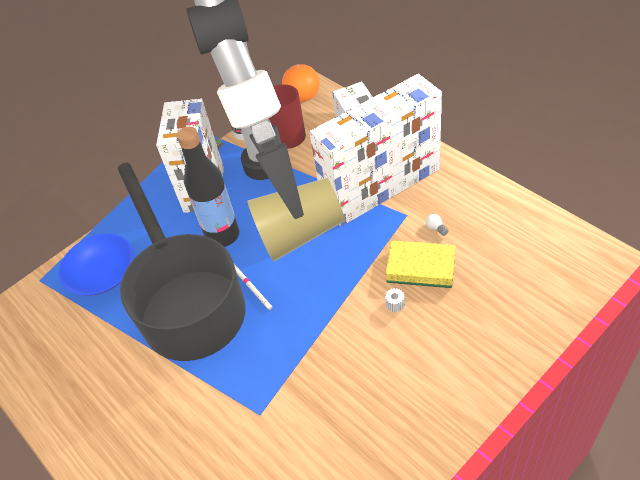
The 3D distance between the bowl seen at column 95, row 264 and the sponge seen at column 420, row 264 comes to 21.4in.
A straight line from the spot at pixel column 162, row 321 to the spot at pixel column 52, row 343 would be 7.0in long.
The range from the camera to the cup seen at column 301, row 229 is 35.5in.
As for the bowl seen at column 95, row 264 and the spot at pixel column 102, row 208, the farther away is the spot at pixel column 102, row 208.
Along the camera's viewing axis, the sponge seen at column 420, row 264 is 42.0in out.
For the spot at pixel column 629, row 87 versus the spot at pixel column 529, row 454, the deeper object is the spot at pixel column 629, row 87.
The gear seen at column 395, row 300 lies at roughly 40.8in from the camera.
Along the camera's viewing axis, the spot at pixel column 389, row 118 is 41.7in out.
